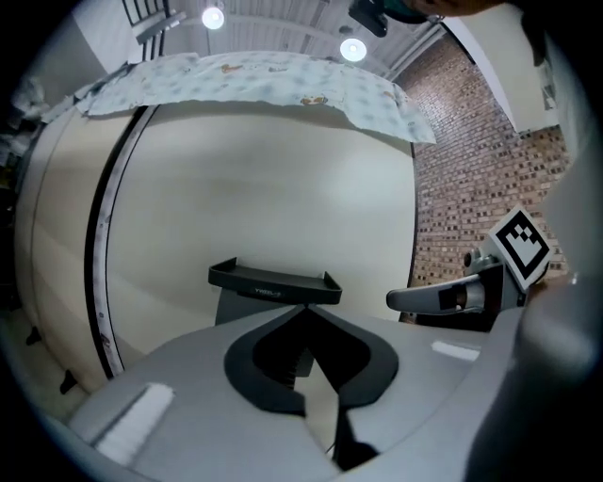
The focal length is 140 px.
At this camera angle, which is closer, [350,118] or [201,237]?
[201,237]

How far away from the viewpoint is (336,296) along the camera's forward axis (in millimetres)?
168

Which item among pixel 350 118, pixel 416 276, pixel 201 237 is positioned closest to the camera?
pixel 201 237

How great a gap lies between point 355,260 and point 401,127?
0.401 meters

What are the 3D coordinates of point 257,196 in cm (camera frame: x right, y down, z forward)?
(-8.8, -8.4, 27.0)

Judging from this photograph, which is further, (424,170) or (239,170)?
(424,170)

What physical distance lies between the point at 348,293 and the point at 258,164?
12.94 inches

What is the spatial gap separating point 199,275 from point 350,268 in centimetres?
30.8

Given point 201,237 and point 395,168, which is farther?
point 395,168

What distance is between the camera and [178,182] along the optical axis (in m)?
0.256

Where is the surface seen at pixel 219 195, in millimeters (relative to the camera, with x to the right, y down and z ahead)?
(-171, -89, 263)

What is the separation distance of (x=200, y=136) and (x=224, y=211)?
22.8 centimetres

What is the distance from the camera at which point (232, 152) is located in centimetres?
27.1

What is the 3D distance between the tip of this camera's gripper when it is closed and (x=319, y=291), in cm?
5.7

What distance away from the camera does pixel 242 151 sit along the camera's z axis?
273 millimetres

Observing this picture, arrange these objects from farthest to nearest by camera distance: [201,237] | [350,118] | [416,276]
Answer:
[416,276], [350,118], [201,237]

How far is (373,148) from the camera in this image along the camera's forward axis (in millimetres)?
305

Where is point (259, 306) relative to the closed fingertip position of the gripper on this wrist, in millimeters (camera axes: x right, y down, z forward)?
(-59, 28, 47)

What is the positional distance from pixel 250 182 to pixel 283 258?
0.554 feet

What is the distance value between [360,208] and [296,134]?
226 millimetres

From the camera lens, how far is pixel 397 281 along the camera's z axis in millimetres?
288

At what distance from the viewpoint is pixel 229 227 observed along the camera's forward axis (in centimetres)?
26.1

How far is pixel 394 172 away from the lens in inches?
12.07

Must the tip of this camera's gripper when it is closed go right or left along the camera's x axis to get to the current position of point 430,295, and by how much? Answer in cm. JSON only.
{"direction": "right", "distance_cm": 11.2}

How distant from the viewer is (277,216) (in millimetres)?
271

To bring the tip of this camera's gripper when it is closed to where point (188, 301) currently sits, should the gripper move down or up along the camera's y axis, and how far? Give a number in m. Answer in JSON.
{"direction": "down", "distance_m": 0.083}

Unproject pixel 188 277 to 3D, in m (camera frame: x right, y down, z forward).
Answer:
(-0.237, 0.082, 0.246)
